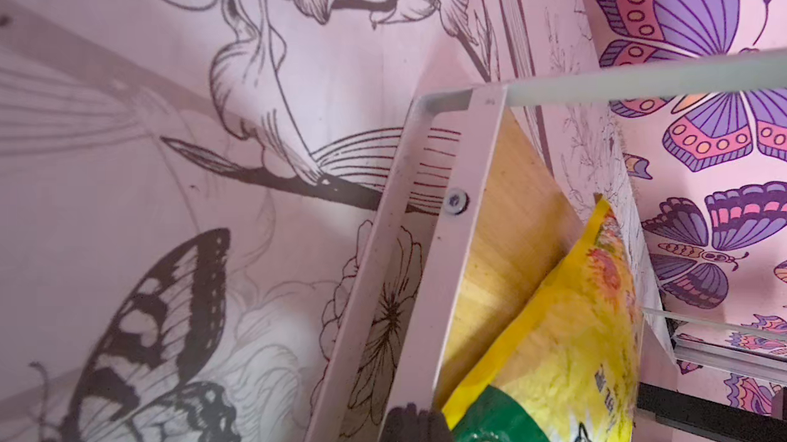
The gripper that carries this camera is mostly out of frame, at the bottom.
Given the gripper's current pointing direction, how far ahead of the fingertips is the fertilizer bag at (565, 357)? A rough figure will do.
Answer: 35 mm
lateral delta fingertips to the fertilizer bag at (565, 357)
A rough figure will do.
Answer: 46 mm right
